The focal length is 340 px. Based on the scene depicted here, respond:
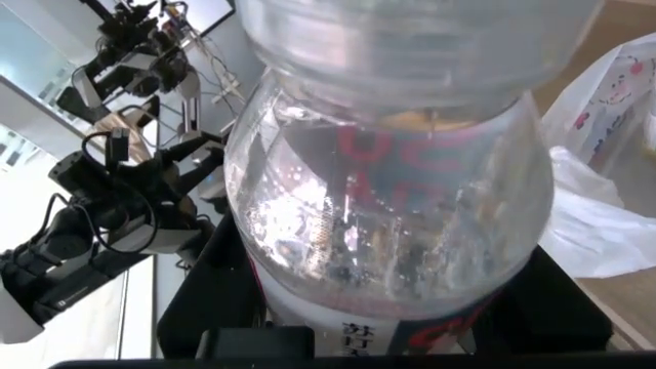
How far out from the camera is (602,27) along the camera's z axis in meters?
0.585

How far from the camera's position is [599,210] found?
1.093 feet

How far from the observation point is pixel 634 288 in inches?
14.21

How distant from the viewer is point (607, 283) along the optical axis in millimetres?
376

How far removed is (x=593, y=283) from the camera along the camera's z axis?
382mm
